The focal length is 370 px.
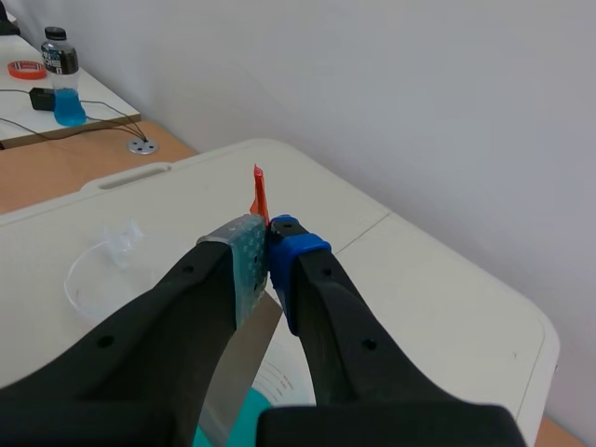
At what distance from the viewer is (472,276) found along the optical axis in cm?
51.2

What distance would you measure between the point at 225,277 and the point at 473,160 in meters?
0.532

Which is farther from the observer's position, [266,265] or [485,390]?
[485,390]

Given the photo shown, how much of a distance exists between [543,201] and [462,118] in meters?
0.162

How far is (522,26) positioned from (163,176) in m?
0.504

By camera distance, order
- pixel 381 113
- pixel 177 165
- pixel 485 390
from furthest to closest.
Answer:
pixel 381 113 > pixel 177 165 > pixel 485 390

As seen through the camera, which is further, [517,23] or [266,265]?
[517,23]

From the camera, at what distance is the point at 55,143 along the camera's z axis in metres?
0.857

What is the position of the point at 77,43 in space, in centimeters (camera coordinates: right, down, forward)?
(-70.3, -55.6, 112.1)

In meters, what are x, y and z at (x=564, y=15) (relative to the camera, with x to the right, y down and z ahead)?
(0.303, -0.239, 0.417)

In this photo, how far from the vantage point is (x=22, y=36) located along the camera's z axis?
1.309 m

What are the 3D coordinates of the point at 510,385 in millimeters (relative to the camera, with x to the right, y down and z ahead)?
(224, 177, 389)

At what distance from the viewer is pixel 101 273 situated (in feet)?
1.014

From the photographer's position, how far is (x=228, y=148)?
1.987ft

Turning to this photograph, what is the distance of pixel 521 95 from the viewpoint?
0.472m

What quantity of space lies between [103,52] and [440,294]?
1.123 meters

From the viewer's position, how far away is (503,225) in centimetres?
55.2

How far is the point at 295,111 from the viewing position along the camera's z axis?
0.709 m

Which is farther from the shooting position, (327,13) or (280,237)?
(327,13)

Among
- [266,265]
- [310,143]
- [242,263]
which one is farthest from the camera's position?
[310,143]

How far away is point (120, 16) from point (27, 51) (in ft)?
1.515

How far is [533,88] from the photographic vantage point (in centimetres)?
46.2

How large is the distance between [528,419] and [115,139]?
997mm
